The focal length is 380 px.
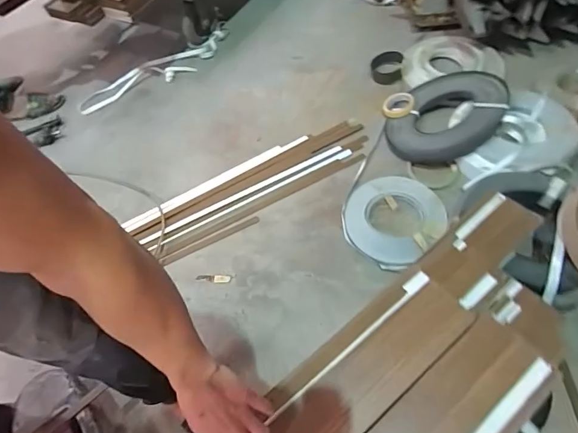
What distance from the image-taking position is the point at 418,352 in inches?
22.08

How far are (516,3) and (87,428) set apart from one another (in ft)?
5.46

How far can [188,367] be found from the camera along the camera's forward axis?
415mm

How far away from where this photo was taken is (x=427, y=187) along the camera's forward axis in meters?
1.08

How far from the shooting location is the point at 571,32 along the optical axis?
1.29 metres

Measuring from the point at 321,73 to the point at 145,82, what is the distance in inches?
27.33

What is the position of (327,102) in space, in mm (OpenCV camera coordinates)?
(140, -412, 1351)

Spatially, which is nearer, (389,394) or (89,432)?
(389,394)

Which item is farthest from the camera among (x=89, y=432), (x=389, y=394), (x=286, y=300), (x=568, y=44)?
(x=568, y=44)

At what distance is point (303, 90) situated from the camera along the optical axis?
4.563ft

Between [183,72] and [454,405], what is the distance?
1.46 metres

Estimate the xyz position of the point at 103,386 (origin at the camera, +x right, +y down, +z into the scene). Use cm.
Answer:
(-41.6, 38.2, 85.1)

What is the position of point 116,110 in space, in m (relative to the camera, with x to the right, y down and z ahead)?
(-0.660, -0.407, 1.449)

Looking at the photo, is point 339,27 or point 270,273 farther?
point 339,27

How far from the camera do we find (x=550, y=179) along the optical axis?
35.80 inches

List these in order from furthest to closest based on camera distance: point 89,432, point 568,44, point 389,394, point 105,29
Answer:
1. point 105,29
2. point 568,44
3. point 89,432
4. point 389,394

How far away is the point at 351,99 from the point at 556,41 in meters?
0.79

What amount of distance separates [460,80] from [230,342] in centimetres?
105.8

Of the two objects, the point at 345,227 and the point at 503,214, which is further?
the point at 345,227

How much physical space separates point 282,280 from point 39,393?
1.994ft

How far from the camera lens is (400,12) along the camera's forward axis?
5.061 feet

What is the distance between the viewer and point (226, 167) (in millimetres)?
1270

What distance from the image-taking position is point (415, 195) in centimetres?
107.5
